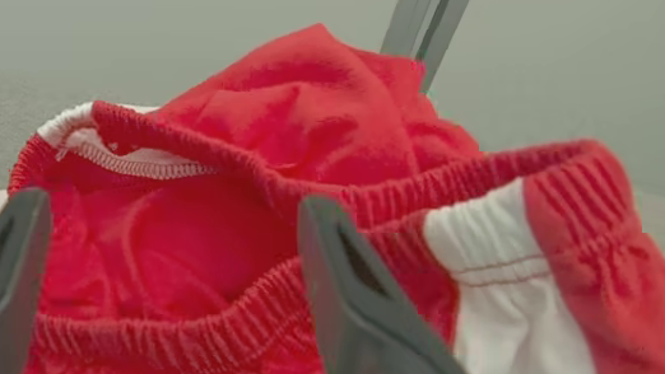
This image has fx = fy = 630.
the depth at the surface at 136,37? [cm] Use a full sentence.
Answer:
The surface at 136,37 has a depth from the camera of 60.7 cm.
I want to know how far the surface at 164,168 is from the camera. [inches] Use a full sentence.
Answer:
The surface at 164,168 has a depth from the camera of 7.1 in.
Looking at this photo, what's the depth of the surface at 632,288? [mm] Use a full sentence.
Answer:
The surface at 632,288 lies at roughly 117 mm from the camera.
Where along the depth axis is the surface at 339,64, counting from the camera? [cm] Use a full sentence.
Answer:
The surface at 339,64 has a depth from the camera of 19.9 cm.
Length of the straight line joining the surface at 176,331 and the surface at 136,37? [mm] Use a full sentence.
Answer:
A straight line from the surface at 176,331 to the surface at 136,37 would be 527 mm long.
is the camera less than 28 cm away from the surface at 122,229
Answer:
yes
